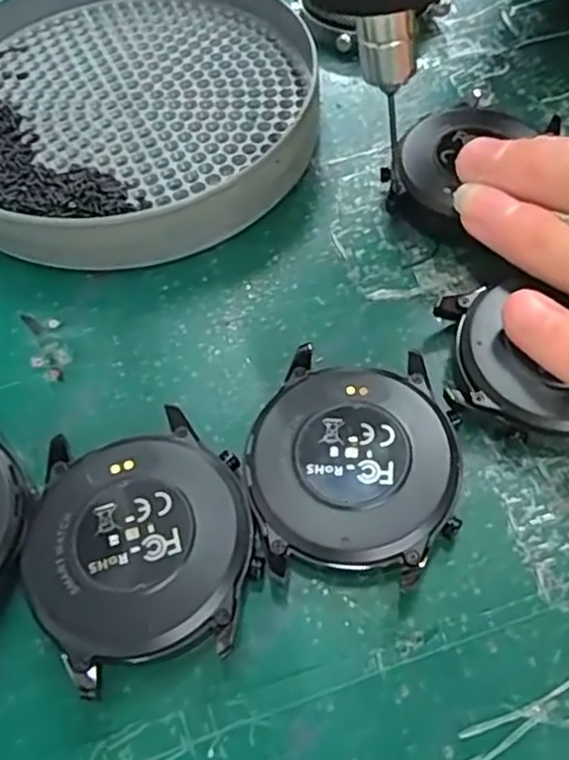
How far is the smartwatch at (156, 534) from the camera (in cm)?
13.8
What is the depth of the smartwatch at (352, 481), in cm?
14.5
